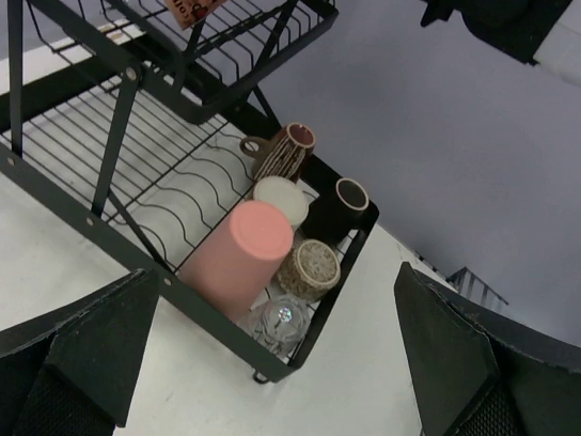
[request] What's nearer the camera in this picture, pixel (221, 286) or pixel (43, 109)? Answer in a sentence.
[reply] Looking at pixel (221, 286) and pixel (43, 109), the camera sits closer to pixel (221, 286).
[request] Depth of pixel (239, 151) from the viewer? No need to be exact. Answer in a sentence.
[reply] In this image, the depth of pixel (239, 151) is roughly 61 cm.
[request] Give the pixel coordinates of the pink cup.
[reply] (237, 255)
